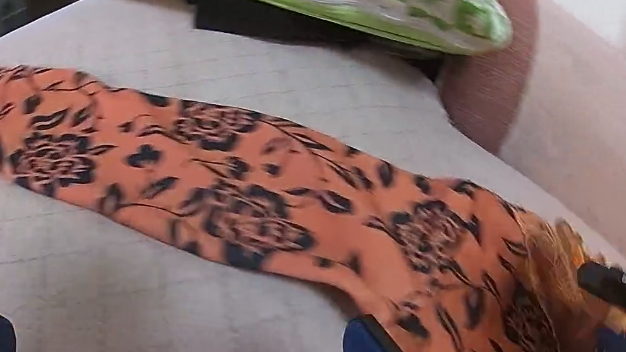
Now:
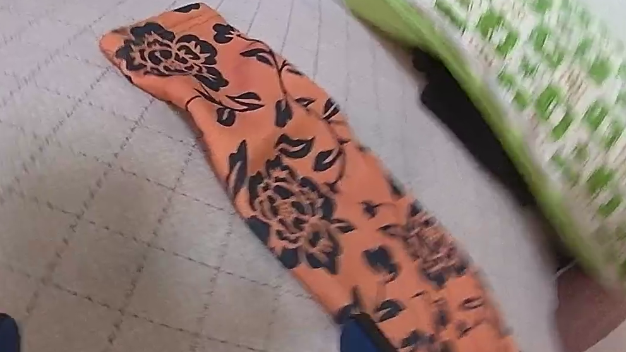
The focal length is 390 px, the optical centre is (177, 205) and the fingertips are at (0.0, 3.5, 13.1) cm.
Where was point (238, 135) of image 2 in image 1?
out of view
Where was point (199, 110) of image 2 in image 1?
out of view
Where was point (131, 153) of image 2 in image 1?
out of view
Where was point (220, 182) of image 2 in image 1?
out of view
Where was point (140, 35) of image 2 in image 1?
out of view
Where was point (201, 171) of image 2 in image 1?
out of view
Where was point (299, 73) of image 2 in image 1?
[47, 69]
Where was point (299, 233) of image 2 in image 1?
[54, 171]
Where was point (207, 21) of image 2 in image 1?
out of view
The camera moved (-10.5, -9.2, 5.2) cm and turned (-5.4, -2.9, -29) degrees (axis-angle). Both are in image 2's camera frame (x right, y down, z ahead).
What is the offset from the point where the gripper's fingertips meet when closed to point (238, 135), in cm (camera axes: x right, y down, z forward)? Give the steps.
Match in image 1: out of view, so can't triangulate
Estimated depth ≈ 21.2 cm
Right of the camera = (x − centre x) × depth ÷ focal length = (238 − 177) × 21.2 ÷ 390 = 3.3 cm
Down from the camera = (y − centre y) × depth ÷ focal length = (135 − 205) × 21.2 ÷ 390 = -3.8 cm
From the fingertips = (right, down, depth) − fingertips = (3.3, -3.8, 21.2) − (0.0, 3.5, 13.1) = (3.3, -7.3, 8.1) cm
Is that point where the fingertips would close? no
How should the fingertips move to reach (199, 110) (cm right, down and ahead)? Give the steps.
Match in image 1: out of view, so can't triangulate
Estimated depth ≈ 21.0 cm
Right of the camera ≈ 1.2 cm
Down from the camera ≈ -5.3 cm
From the fingertips = (right, down, depth) − fingertips = (1.2, -5.3, 21.0) − (0.0, 3.5, 13.1) = (1.2, -8.8, 7.9) cm
Is that point where the fingertips would close? no
